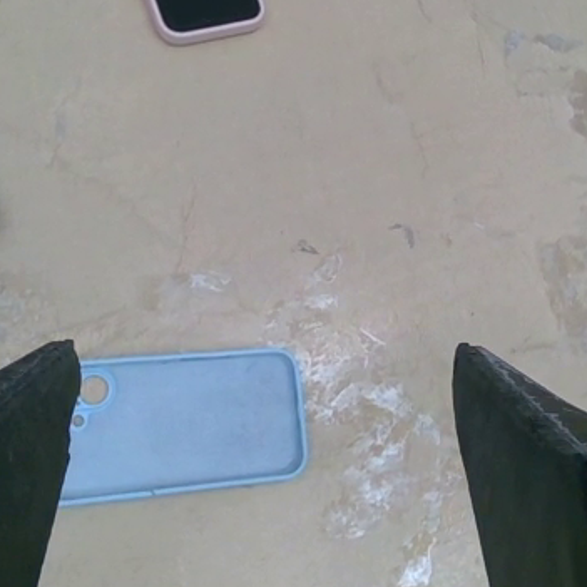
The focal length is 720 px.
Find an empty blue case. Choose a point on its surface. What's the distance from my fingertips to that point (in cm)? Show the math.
Where the fingertips would meet: at (264, 358), depth ≈ 14.8 cm
Empty blue case: at (186, 422), depth ≈ 41.1 cm
Forward = object depth - fingertip depth = 41.1 - 14.8 = 26.3 cm
Right of the fingertips ≈ -5.9 cm
Down from the fingertips ≈ 8.0 cm
Total distance = √(forward² + right² + down²) = √(26.3² + (-5.9)² + 8.0²) = 28.1 cm
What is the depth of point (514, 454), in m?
0.108
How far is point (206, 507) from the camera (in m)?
0.402
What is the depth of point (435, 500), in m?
0.436
